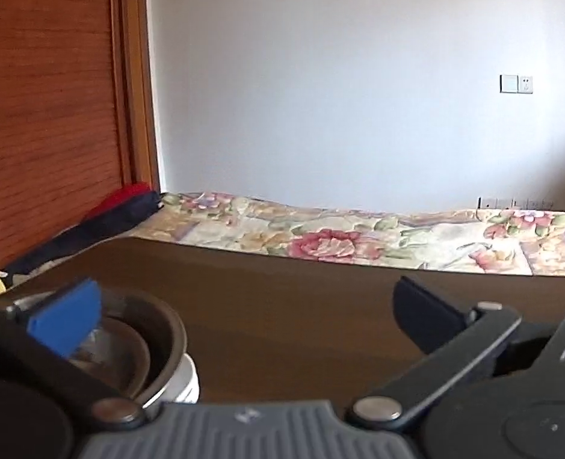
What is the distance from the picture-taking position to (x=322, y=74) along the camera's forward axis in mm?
2044

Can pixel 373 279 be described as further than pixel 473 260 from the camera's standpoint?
No

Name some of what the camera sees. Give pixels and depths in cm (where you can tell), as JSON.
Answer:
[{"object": "white bowl", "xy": [186, 382]}, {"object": "flowered bed", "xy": [368, 231], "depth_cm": 131.5}, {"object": "steel bowl", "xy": [151, 348]}]

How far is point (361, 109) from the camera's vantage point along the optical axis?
203.6 centimetres

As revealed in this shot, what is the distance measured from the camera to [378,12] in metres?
1.858

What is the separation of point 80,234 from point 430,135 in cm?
156.5

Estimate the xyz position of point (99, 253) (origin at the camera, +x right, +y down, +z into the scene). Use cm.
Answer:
(-24.4, 3.6, 56.7)

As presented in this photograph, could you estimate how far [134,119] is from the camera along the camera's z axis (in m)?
1.391

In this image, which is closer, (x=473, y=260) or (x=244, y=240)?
(x=473, y=260)

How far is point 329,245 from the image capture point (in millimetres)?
1237

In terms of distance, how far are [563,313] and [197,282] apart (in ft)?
1.241

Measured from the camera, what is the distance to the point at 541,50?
1663 millimetres

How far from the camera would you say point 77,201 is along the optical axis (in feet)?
3.941

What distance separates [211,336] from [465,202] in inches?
74.41

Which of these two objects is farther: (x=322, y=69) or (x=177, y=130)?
(x=177, y=130)

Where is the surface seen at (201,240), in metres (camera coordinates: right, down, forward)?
(-0.226, 0.032, 1.248)

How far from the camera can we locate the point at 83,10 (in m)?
1.103

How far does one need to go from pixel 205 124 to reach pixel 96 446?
2.380m
